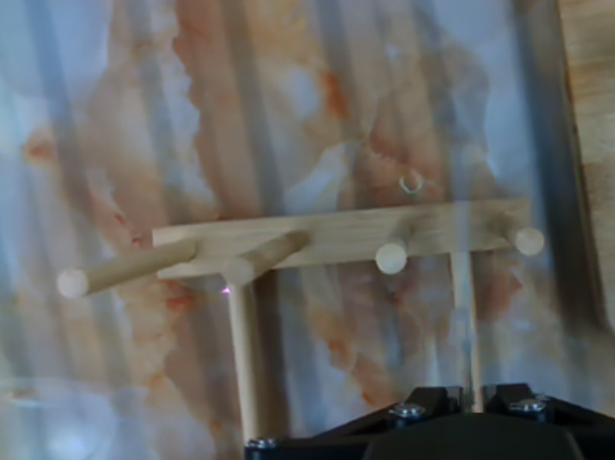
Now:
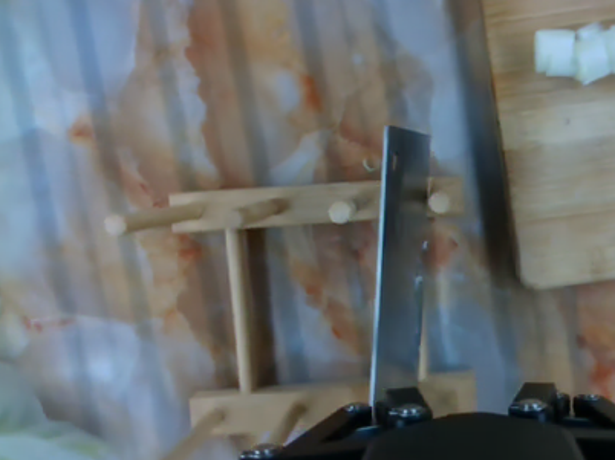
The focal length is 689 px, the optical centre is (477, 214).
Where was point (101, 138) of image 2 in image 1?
[65, 157]
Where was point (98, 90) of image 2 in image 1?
[60, 95]
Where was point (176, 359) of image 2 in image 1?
[165, 438]
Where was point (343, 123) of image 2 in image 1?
[375, 132]
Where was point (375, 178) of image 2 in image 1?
[416, 201]
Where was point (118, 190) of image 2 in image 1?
[88, 223]
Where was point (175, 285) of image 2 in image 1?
[161, 342]
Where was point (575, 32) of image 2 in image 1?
out of view
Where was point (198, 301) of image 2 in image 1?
[191, 363]
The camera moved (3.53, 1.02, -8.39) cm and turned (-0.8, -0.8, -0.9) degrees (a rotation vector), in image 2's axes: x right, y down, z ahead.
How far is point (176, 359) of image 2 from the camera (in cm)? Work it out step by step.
Same point in image 1: (165, 438)
Lens distortion: small
Without the rotation = (165, 438) rotated by (0.8, 0.8, 0.9) degrees = (174, 421)
Disparity in y = 421 - 359 = 62 px
Pixels from centre = 421 - 214 = 207 px
Depth = (focal length * move down - pixels from centre * move ahead) / disparity = (689 * 1.02 - 207 * (-8.39)) / 62 = (702.78 - (-1736.73)) / 62 = 2439.51 / 62 = 39.3 cm
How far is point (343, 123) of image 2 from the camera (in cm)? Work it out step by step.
Same point in image 1: (375, 132)
Lens distortion: small
Without the rotation = (375, 132) rotated by (0.8, 0.8, 0.9) degrees = (386, 121)
Disparity in x = 386 - 343 = 43 px
Pixels from centre = 386 - 477 = -91 px
Depth = (focal length * move right - pixels from centre * move ahead) / disparity = (689 * 3.53 - (-91) * (-8.39)) / 43 = (2432.17 - 763.49) / 43 = 1668.68 / 43 = 38.8 cm
